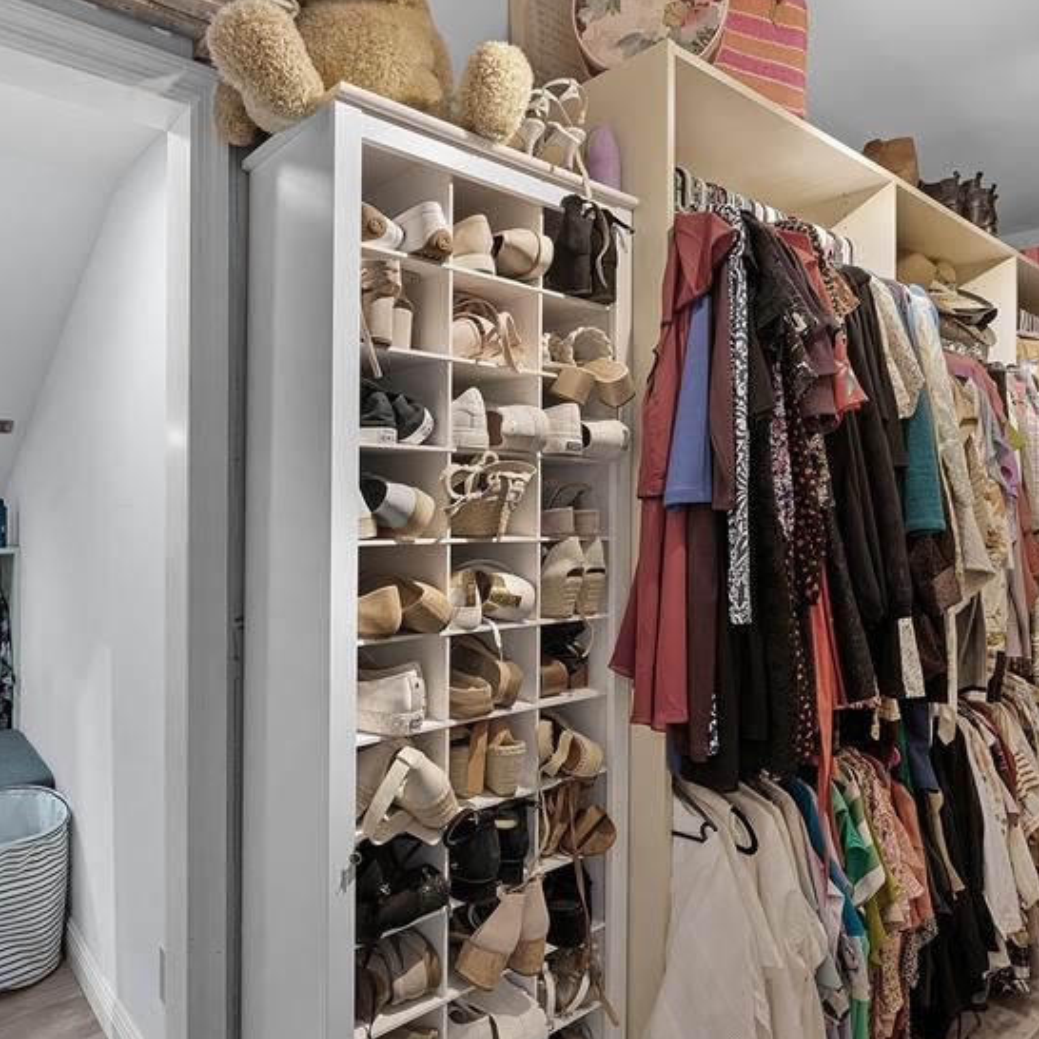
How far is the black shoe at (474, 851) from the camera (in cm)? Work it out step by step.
Opposite edges: (472, 811), (477, 901)
Physical size across the view ~ 14.8 cm
Apparent size = sqrt((477 - 472)**2 + (901 - 811)**2) = 90 px
Focal length ~ 850 px
Distance = focal length * physical size / apparent size = 850 * 14.8 / 90 = 139.8 cm
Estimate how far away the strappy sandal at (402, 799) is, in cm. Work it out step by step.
Opposite edges: (357, 802), (459, 802)
Physical size across the view ~ 15.9 cm
Apparent size = 459 - 357 = 102 px
Distance = focal length * physical size / apparent size = 850 * 15.9 / 102 = 132.5 cm
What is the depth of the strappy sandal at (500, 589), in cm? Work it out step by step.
Opposite edges: (452, 573), (537, 612)
Physical size across the view ~ 16.0 cm
Apparent size = sqrt((537 - 452)**2 + (612 - 573)**2) = 94 px
Distance = focal length * physical size / apparent size = 850 * 16.0 / 94 = 144.7 cm
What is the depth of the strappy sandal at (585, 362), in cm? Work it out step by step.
Opposite edges: (550, 386), (634, 386)
Physical size across the view ~ 15.4 cm
Apparent size = 634 - 550 = 84 px
Distance = focal length * physical size / apparent size = 850 * 15.4 / 84 = 155.8 cm
